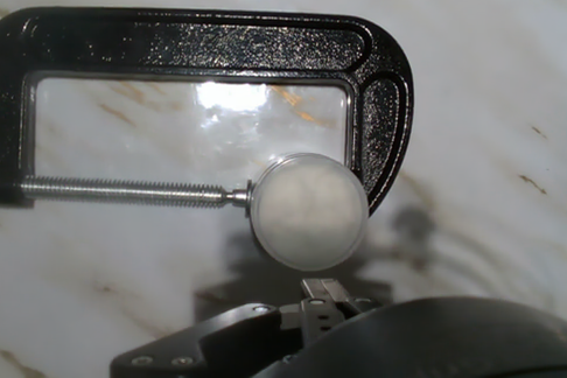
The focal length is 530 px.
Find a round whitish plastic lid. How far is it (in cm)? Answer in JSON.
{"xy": [309, 198], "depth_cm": 29.8}
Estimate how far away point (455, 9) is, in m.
0.37
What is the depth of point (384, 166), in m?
0.36
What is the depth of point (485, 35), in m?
0.37
